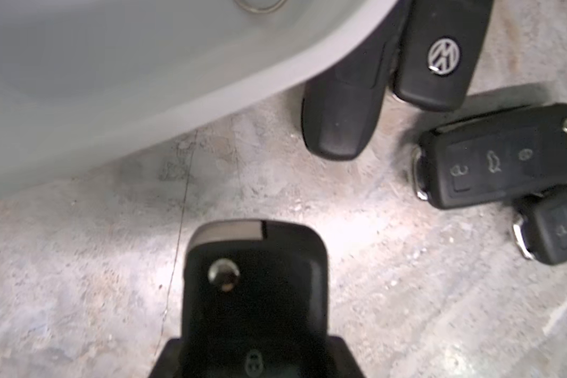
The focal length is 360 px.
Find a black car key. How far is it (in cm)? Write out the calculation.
Position in the image: (501, 156)
Edges: (488, 115), (504, 199)
Span in pixels = √((504 - 488)² + (199 - 115)²) = 86 px
Actual span ≈ 3.3 cm
Distance = focal length · actual span / span in pixels = 360 · 3.3 / 86 = 13.8 cm
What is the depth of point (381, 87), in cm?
13.4
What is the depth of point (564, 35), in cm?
15.4
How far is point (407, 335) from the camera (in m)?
0.171
